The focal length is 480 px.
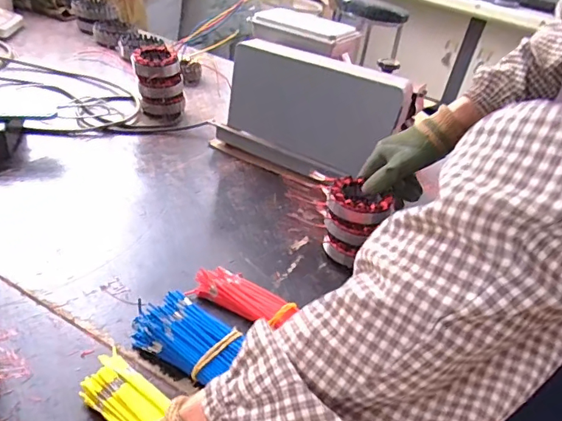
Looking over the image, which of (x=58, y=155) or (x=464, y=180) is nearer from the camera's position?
(x=464, y=180)

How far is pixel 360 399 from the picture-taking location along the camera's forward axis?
9.53 inches

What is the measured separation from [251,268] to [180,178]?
24.3 cm

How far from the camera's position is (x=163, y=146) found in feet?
2.846

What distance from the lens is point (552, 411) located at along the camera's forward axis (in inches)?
24.22

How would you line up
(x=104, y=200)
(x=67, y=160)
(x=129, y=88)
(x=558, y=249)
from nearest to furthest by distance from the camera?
1. (x=558, y=249)
2. (x=104, y=200)
3. (x=67, y=160)
4. (x=129, y=88)

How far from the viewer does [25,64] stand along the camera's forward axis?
3.482 ft

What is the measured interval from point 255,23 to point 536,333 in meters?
0.747

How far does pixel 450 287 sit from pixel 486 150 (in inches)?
2.70

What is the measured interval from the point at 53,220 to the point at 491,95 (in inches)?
23.15

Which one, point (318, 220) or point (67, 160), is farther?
point (67, 160)

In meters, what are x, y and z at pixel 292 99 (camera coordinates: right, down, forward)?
(0.018, -0.181, 0.780)

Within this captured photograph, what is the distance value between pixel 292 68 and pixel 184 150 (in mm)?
247

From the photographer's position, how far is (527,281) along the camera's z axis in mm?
206

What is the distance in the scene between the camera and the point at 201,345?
0.460m

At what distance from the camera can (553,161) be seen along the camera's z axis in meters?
0.207

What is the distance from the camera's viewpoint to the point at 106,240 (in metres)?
0.608

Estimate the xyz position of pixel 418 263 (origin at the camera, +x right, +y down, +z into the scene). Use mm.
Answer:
(67, 26, 231)

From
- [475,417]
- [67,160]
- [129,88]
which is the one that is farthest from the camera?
[129,88]

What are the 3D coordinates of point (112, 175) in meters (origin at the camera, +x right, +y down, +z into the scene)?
(-0.267, -0.055, 0.757)

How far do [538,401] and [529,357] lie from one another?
17.95 inches

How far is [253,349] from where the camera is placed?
26.5cm

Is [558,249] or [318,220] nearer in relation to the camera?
[558,249]
